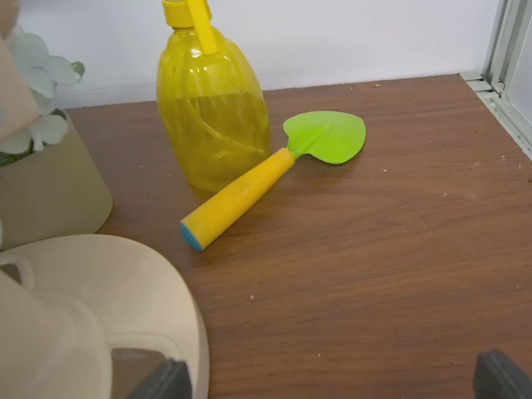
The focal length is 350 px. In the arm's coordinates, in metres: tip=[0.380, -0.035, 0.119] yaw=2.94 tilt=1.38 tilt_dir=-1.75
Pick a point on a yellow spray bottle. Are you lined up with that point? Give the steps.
Yellow spray bottle: pixel (210, 104)
Going straight down, the gripper lands: below the image
Offset right in the image ≈ -0.083 m
Offset up in the image ≈ 0.194 m
Image right, in the arm's axes = (cos(yaw), sin(yaw)) = (cos(2.94), sin(2.94)) = (-0.980, 0.200)
Image up, in the arm's axes = (-sin(yaw), cos(yaw)) = (-0.200, -0.980)
Move = offset right × image right + offset up × image up = -0.083 × (-0.980, 0.200) + 0.194 × (-0.200, -0.980) = (0.043, -0.207) m
Goal = tip + move = (0.380, -0.035) + (0.043, -0.207) = (0.423, -0.242) m
Distance to move = √(0.043² + (-0.207)²) = 0.211 m
Lined up (within 0.02 m)? 0.211 ≥ 0.02, so no
